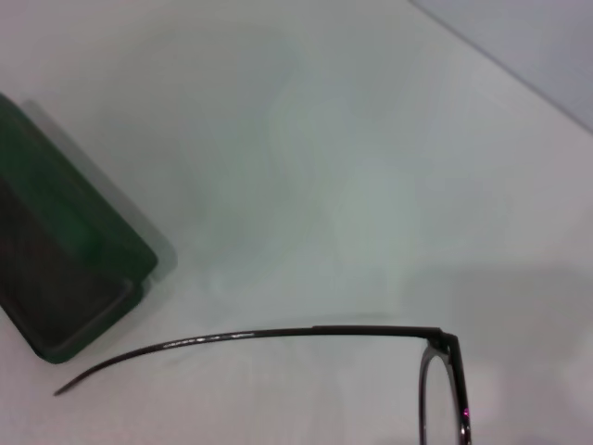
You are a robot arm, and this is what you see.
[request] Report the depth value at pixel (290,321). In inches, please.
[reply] 13.3 in, roughly.
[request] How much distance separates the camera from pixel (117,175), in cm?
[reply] Around 39.0 cm.
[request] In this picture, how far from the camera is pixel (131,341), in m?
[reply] Approximately 0.338 m.
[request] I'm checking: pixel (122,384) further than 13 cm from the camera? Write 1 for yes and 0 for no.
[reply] 1
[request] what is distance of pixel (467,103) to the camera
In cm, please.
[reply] 39.3 cm.
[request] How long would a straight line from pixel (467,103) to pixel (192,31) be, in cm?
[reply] Close to 21.9 cm.
